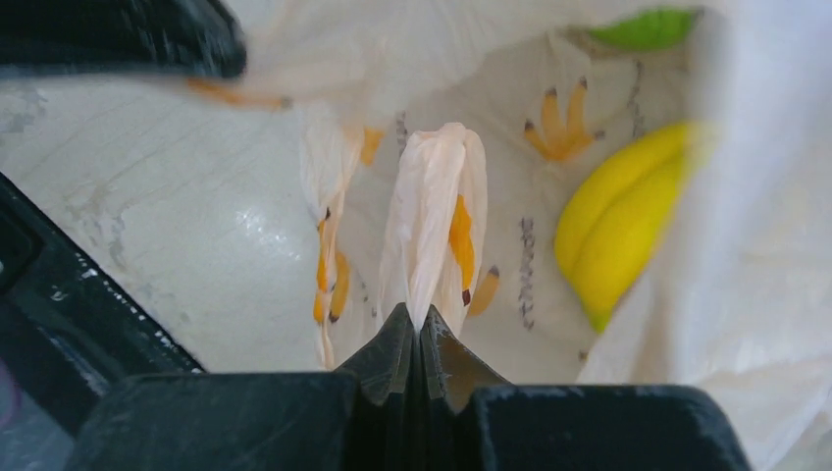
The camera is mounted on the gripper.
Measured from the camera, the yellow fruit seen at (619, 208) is 24 cm away.
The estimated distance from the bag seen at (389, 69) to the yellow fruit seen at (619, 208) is 18 cm.
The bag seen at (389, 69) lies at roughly 29 cm from the camera.
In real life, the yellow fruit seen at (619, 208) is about 12 cm long.
